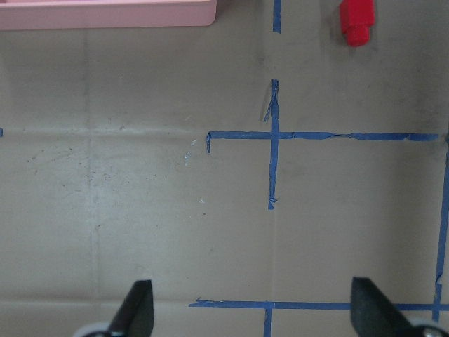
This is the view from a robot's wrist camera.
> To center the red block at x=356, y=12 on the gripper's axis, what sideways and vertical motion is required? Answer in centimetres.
Move the gripper 14.2 centimetres right and 22.1 centimetres up.
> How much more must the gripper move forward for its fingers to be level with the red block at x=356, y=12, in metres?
About 0.255 metres, forward only.
